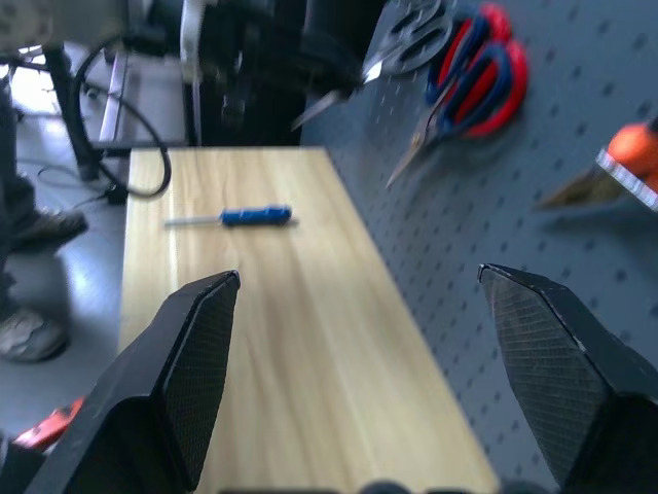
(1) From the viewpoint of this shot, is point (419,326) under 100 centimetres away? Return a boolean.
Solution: true
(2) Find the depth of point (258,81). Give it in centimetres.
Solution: It's roughly 27.1 centimetres from the lens.
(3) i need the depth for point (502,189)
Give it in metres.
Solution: 0.293 metres or so.
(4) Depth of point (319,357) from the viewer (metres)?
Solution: I'd say 0.383 metres.
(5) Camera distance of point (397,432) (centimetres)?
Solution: It's about 34.4 centimetres away.
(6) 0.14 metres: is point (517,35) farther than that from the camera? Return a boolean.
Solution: true
